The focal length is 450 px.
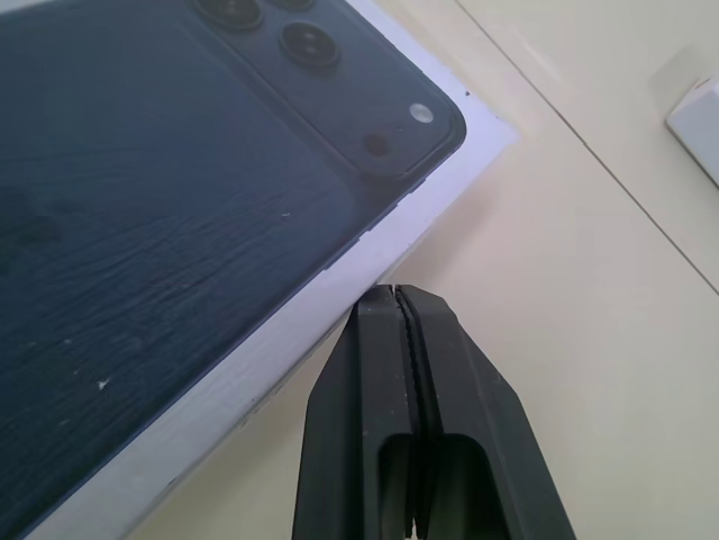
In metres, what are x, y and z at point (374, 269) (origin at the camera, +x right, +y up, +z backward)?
(0.004, 0.000, -0.096)

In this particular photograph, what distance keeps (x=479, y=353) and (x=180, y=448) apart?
0.051 m

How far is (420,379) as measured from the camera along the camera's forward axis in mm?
66

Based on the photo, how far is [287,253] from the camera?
9.2 centimetres

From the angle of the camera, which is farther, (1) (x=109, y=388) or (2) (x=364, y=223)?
(2) (x=364, y=223)

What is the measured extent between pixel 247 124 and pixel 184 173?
2.1cm

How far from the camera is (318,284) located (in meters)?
0.091

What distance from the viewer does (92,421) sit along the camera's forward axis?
2.75 inches

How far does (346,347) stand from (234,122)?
0.060 m

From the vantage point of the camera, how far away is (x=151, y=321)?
0.079m

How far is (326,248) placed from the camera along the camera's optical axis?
9.5cm

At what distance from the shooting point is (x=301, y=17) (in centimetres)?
12.0

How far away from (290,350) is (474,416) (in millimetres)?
37

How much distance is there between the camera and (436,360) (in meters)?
0.068

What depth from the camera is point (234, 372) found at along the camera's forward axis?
79 millimetres

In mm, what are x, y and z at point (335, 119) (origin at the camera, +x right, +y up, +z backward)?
(-5, 37, -111)

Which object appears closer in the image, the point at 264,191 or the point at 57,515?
the point at 57,515

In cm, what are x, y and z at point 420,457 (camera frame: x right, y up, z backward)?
(0.9, -2.6, -6.1)

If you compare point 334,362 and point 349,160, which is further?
point 349,160

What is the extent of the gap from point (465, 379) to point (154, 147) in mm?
76
